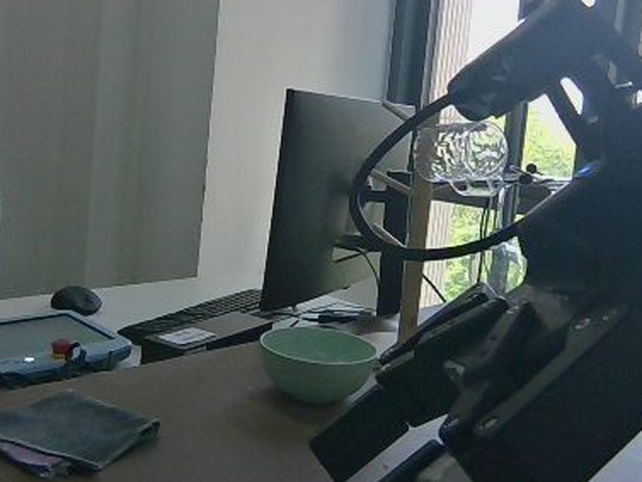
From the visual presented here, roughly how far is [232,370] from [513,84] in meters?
0.72

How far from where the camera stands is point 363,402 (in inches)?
13.16

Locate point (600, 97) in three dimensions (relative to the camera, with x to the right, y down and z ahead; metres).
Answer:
(0.100, -0.051, 0.285)

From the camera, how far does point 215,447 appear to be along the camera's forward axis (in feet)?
2.44

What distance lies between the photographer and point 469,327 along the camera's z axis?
1.015ft

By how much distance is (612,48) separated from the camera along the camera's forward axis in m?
0.28

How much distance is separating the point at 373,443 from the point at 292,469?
1.307 feet

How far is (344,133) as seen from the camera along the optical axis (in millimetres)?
1243

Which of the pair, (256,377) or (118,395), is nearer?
(118,395)

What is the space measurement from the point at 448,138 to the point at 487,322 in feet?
2.41

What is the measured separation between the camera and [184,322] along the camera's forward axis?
1.42 metres

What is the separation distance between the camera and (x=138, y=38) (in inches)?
107.94

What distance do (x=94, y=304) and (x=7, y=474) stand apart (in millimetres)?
891

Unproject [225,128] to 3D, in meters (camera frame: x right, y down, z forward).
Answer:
(-0.321, -0.379, 2.644)

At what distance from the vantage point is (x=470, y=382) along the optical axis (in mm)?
275

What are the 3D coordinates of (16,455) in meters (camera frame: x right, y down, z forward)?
(-0.256, 0.180, 0.670)

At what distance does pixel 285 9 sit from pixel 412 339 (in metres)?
2.60

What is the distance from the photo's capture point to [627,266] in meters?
0.28

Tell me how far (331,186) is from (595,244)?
3.133 feet
